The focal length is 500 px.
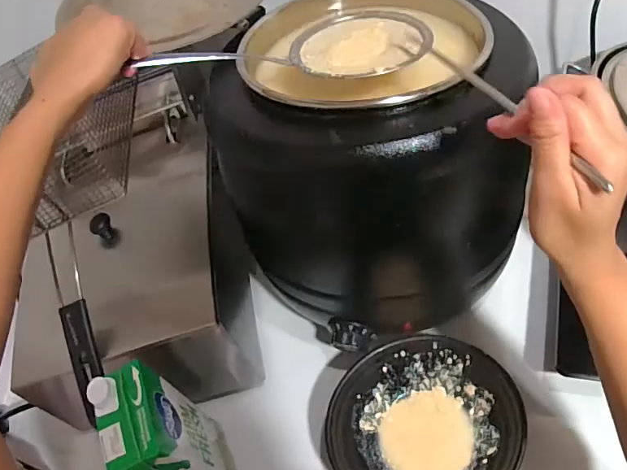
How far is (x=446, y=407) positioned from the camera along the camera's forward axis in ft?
1.616

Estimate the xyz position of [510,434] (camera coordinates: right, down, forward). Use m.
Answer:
(0.188, 0.194, 0.429)

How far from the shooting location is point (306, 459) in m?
0.508

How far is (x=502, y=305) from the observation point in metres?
0.575

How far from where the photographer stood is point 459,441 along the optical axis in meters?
0.468

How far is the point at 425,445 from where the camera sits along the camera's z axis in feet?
1.544

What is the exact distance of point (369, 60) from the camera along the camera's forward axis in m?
0.386

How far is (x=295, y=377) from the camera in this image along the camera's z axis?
0.570 meters

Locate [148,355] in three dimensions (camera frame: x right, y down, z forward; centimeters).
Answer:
(-18.9, 12.6, 52.7)

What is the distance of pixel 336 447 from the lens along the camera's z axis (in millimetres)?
451

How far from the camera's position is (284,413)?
541mm

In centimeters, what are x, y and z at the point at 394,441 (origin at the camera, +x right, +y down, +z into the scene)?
(7.9, 21.4, 48.1)
